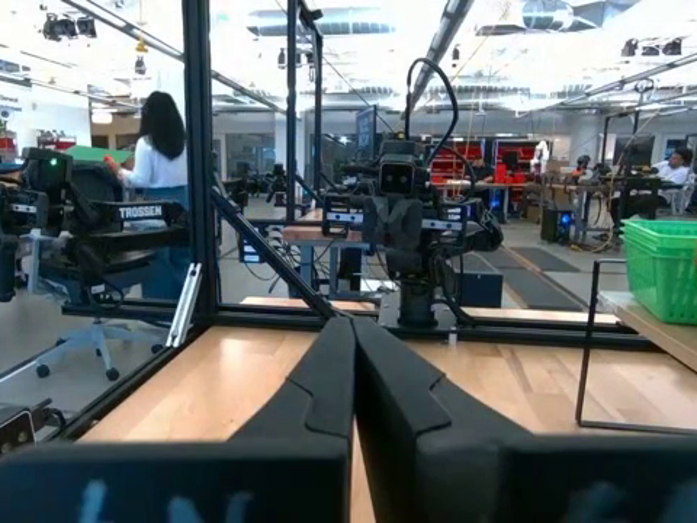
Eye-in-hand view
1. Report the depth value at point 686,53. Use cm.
Maybe 523.1cm.
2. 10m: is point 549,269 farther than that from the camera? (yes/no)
no
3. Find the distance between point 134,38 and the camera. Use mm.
The camera is 4503mm from point 134,38.
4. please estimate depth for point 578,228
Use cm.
The depth is 560.9cm.
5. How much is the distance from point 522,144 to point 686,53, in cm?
Looks like 182.0cm.
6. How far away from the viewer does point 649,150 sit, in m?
The depth is 5.567m.
